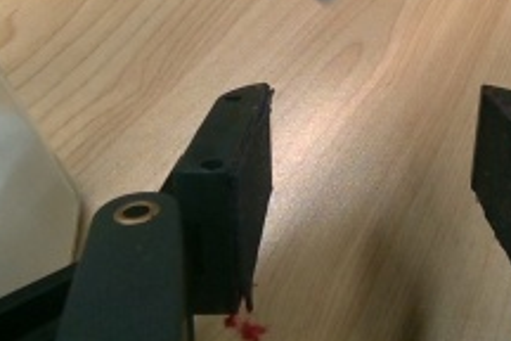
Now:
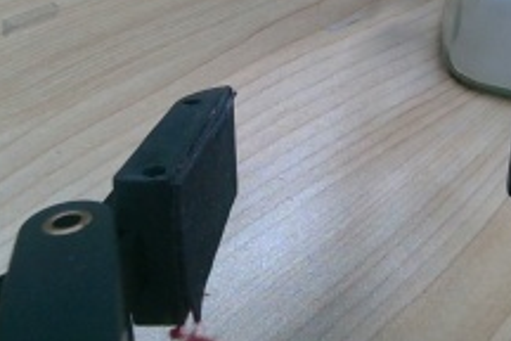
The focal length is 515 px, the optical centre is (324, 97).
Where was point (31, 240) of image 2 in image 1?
on the gripper
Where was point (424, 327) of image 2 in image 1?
out of view
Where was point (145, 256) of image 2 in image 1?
on the gripper
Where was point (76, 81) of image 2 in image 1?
out of view
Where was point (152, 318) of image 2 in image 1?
on the gripper
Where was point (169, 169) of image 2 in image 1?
on the gripper
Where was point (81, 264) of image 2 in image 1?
on the gripper
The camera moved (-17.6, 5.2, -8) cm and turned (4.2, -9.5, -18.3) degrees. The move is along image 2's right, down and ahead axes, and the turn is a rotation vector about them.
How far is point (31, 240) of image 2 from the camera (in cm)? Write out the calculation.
Same point in image 1: it moves with the camera, so can't triangulate
Depth by eye ≈ 6.2 cm
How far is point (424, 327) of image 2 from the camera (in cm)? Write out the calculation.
Same point in image 1: out of view, so can't triangulate
Depth by eye ≈ 13.1 cm
